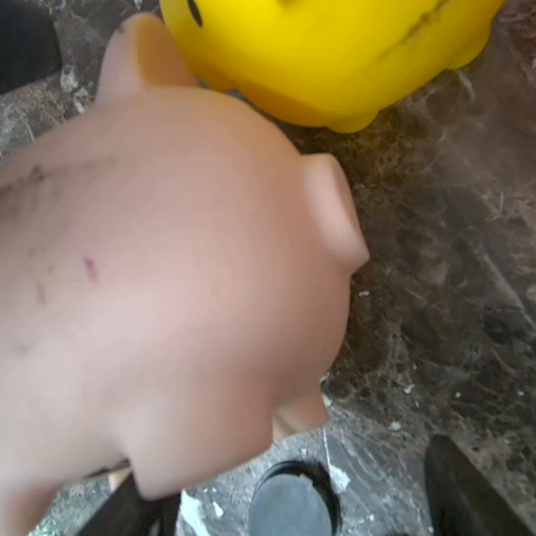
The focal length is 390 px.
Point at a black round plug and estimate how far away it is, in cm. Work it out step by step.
Position in the image: (292, 521)
Endpoints: (249, 513), (341, 524)
Apparent size = √((341 - 249)² + (524 - 513)²) = 93 px
Actual size ≈ 3.5 cm
Distance = focal length · actual size / apparent size = 390 · 3.5 / 93 = 14.7 cm
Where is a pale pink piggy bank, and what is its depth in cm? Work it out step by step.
Position in the image: (134, 288)
Endpoints: (70, 120), (187, 488)
Apparent size = √((187 - 70)² + (488 - 120)²) = 386 px
Actual size ≈ 7.7 cm
Distance = focal length · actual size / apparent size = 390 · 7.7 / 386 = 7.8 cm
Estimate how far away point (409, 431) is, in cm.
14.3
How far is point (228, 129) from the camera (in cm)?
8.7
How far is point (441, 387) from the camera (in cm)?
14.2
